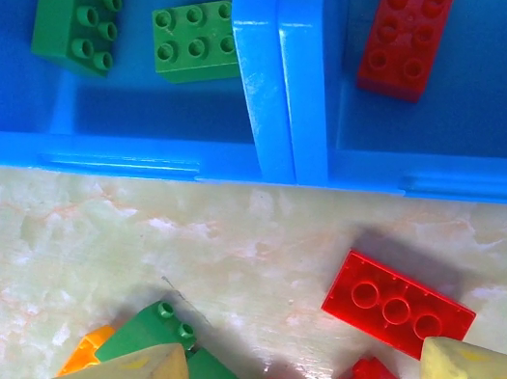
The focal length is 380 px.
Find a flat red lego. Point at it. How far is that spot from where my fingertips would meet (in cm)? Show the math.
Where the fingertips would meet: pixel (303, 358), depth ≈ 9.3 cm
Flat red lego: pixel (397, 303), depth ≈ 17.8 cm
Forward = object depth - fingertip depth = 17.8 - 9.3 = 8.5 cm
Right of the fingertips ≈ 4.6 cm
Down from the fingertips ≈ 0.7 cm
Straight-line distance = √(forward² + right² + down²) = √(8.5² + 4.6² + 0.7²) = 9.7 cm
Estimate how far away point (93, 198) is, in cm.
21.7
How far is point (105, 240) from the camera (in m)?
0.217
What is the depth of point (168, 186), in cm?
21.1
